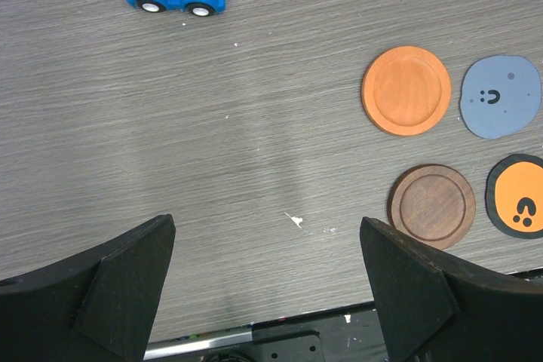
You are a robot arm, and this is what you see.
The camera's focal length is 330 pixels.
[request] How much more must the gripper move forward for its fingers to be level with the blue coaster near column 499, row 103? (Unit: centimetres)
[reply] around 19.2 centimetres
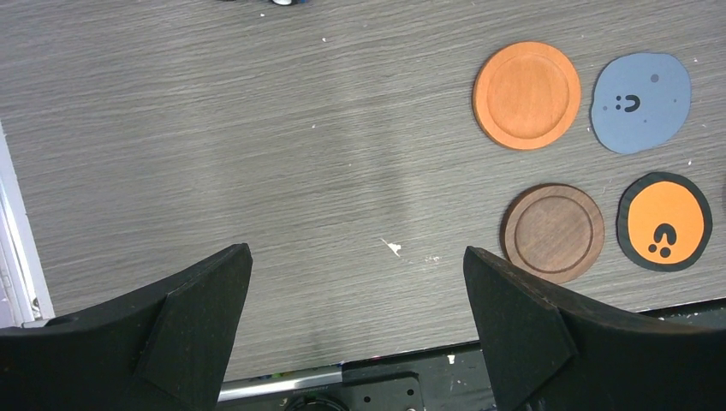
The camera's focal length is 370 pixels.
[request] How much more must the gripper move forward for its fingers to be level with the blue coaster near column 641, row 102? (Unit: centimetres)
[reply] around 18.7 centimetres
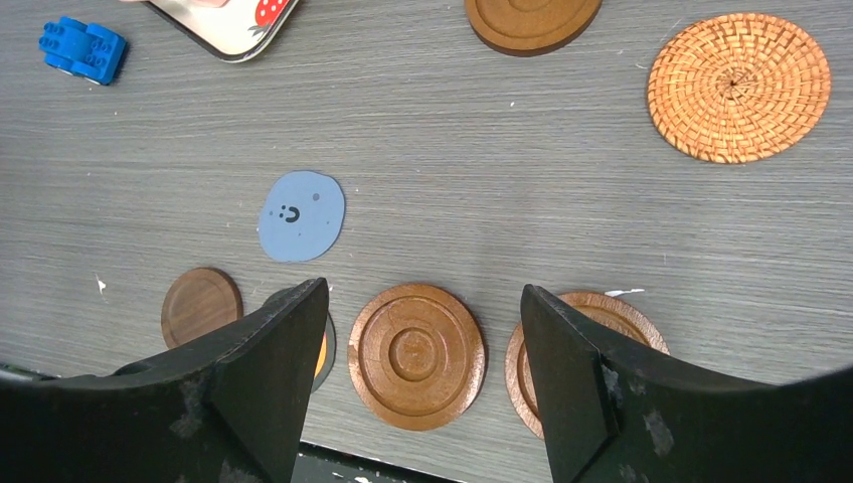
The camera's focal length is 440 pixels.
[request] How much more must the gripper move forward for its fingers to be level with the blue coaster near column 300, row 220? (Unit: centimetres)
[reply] around 17.7 centimetres
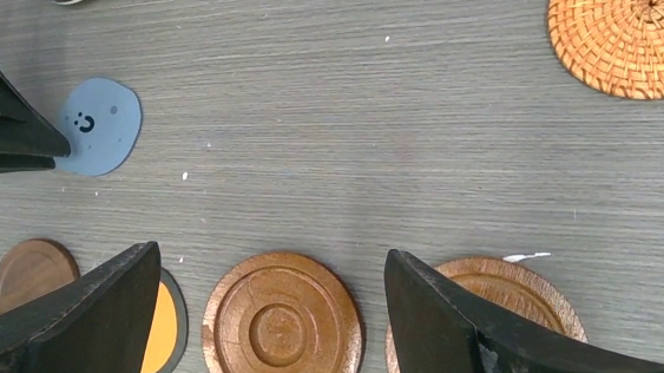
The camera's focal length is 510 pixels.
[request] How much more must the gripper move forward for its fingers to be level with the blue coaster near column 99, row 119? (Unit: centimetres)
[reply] around 23.2 centimetres
